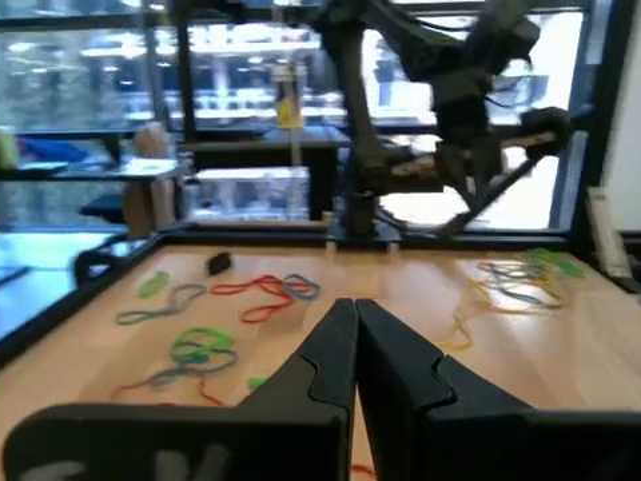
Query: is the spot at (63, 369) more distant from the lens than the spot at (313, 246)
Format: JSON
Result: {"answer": false}
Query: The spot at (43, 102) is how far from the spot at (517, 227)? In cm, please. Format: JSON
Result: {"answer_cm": 295.2}
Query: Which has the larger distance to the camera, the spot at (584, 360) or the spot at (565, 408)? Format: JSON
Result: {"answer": "spot at (584, 360)"}
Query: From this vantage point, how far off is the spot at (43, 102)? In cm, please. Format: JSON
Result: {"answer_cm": 267.2}
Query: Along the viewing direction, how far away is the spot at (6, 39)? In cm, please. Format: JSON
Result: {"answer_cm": 258.3}
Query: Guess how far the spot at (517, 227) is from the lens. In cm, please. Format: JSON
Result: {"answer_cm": 80.4}
